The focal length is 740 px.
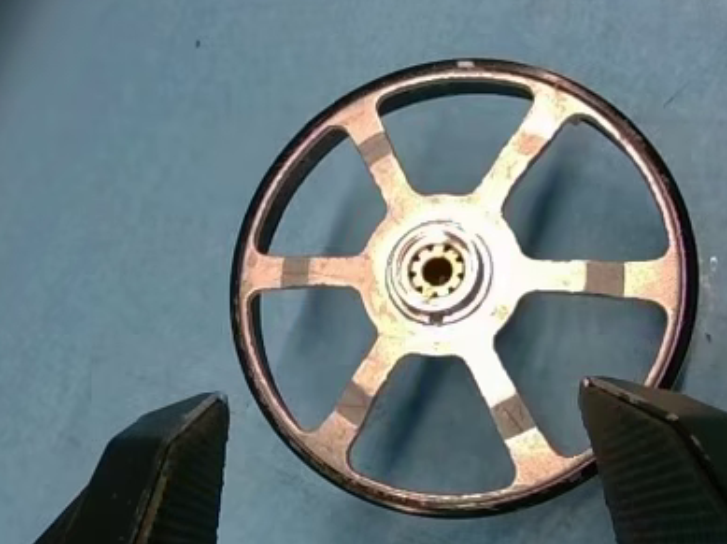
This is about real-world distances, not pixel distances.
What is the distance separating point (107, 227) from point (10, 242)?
72mm

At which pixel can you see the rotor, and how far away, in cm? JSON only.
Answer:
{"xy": [466, 286], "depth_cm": 13.4}

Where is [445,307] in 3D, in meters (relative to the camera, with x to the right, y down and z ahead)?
(0.015, 0.007, 0.135)

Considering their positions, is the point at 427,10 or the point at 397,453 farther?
the point at 427,10

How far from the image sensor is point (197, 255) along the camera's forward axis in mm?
230

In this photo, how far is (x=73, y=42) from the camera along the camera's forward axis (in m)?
0.334

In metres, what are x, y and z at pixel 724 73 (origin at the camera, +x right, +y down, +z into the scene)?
(0.075, -0.041, 0.156)

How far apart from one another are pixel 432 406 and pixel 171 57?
0.182 meters

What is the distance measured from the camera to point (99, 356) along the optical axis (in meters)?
0.242

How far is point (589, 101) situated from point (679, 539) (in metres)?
0.082

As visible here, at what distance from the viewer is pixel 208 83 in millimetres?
256

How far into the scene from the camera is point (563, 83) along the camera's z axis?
13.6 cm

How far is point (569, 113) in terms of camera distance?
0.136m

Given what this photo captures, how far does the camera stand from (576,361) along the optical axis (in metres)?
0.147

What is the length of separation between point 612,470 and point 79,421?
0.186 m

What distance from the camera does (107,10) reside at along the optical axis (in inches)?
12.77

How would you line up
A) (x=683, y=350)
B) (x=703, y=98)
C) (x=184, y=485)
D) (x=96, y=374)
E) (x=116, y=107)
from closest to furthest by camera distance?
(x=184, y=485) → (x=683, y=350) → (x=703, y=98) → (x=96, y=374) → (x=116, y=107)

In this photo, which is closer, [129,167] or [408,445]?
[408,445]
